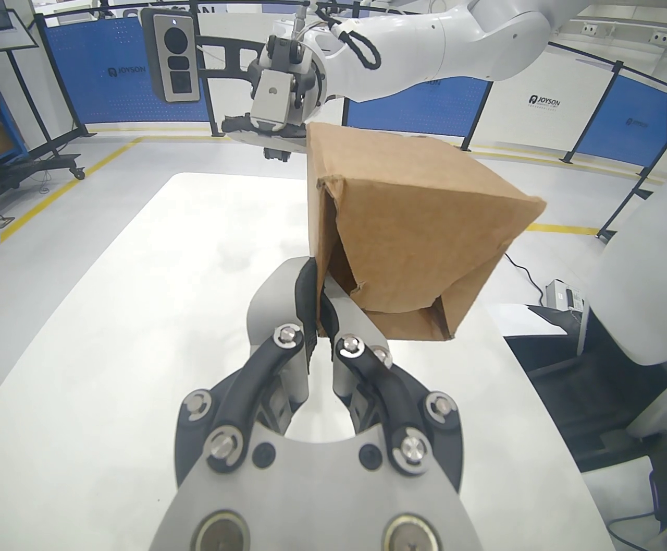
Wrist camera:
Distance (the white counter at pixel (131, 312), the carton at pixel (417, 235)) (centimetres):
36
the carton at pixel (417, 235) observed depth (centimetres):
9
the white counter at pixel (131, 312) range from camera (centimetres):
32
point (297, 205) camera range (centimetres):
54
